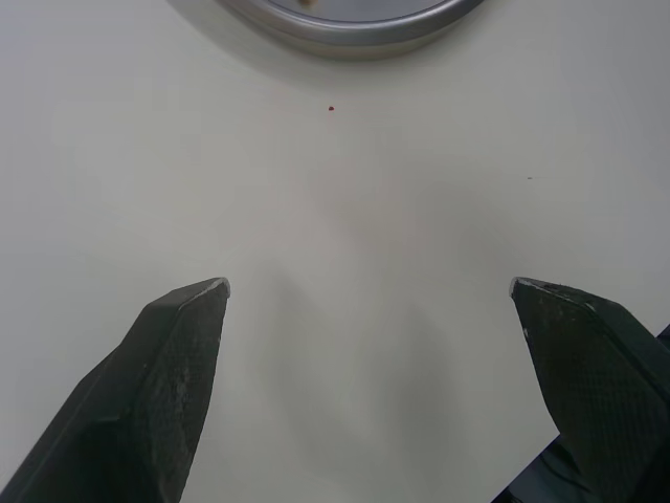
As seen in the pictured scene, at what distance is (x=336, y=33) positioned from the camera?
0.150 m

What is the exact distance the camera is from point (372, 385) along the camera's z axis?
147 millimetres

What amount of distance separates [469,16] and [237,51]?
96 mm

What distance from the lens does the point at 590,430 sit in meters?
0.071

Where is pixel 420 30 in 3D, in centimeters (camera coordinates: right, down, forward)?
(3.1, -8.2, 15.2)

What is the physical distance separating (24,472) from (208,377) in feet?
0.115

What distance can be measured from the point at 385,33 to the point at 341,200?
64mm

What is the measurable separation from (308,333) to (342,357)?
0.050 feet

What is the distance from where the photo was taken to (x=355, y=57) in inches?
6.52

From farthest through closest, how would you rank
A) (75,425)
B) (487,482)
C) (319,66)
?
(319,66) → (487,482) → (75,425)

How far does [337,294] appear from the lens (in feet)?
0.498

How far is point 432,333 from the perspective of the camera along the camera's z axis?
15.0 centimetres

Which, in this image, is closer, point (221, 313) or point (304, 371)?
point (221, 313)

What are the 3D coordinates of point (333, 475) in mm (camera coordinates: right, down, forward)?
(-1, 77, 142)

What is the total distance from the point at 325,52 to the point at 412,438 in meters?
0.151

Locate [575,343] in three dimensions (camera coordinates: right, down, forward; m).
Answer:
(0.044, 0.017, 0.076)

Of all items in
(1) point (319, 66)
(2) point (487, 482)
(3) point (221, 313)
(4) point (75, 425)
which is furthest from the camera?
(1) point (319, 66)

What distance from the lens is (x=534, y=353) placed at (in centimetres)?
9.1

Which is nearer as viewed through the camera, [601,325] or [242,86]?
[601,325]

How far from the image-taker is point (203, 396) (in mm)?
82

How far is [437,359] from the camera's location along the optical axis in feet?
0.487

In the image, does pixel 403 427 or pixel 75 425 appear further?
pixel 403 427

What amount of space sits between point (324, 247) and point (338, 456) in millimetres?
74
